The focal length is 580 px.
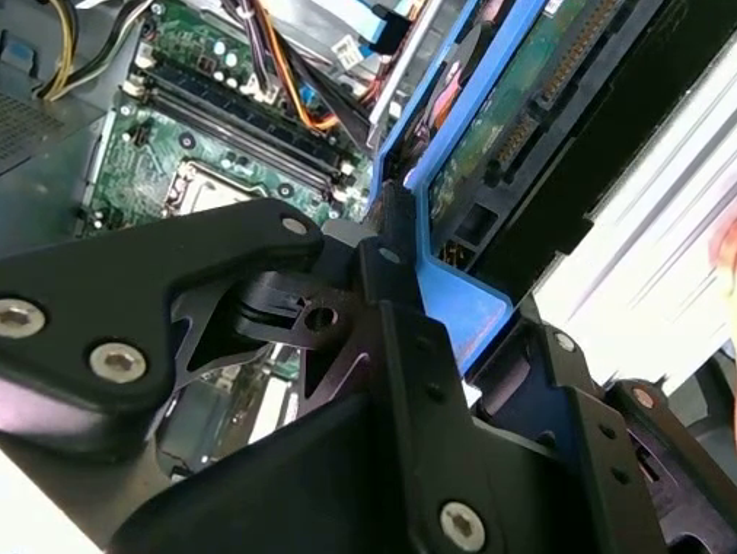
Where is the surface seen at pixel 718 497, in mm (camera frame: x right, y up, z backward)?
(59, -37, -92)

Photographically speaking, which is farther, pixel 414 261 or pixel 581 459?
pixel 414 261

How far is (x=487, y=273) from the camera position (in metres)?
0.133

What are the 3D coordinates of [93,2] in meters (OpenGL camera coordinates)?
(-0.138, 0.139, -0.299)

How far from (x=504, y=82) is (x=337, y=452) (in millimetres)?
94

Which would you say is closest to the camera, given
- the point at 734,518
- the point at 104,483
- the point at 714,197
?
the point at 104,483

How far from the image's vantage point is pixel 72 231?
46.2cm

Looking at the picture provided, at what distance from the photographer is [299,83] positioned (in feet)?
1.110

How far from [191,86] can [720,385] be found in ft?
2.789

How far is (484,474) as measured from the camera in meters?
0.072

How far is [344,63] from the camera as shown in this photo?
33.9cm

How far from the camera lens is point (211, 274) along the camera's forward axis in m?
0.090

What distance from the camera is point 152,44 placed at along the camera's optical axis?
378 millimetres

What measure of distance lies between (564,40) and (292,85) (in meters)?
0.246

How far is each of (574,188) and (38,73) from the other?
1.329 ft

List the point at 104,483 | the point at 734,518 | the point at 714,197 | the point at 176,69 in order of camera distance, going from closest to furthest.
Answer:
1. the point at 104,483
2. the point at 734,518
3. the point at 176,69
4. the point at 714,197

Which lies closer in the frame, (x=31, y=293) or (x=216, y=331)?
(x=31, y=293)

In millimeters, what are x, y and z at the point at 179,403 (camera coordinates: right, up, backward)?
(-141, -95, -440)

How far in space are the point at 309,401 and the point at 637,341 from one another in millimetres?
459

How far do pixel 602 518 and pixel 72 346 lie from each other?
0.228 feet

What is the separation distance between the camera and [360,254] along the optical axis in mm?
113

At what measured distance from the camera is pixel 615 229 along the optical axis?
17.30 inches
